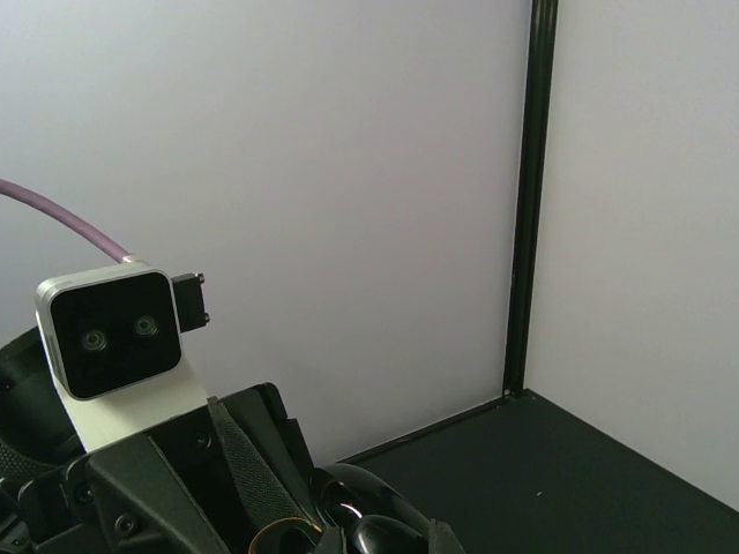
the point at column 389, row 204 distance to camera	75 cm.
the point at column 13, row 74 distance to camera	49 cm.
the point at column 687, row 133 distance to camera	64 cm.
